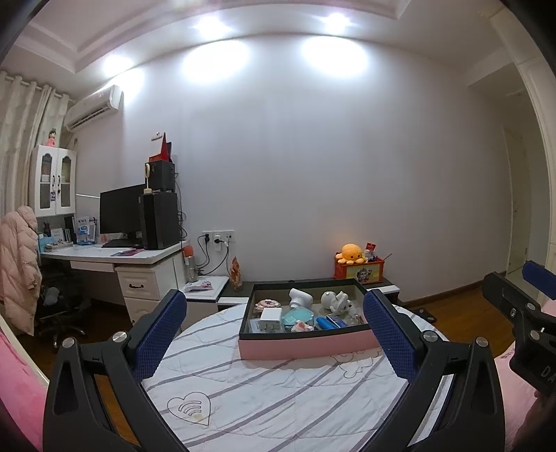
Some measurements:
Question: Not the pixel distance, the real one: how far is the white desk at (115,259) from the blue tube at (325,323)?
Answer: 123.0 cm

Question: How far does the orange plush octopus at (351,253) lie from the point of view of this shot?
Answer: 135.6 cm

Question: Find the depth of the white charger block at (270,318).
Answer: 37.5 cm

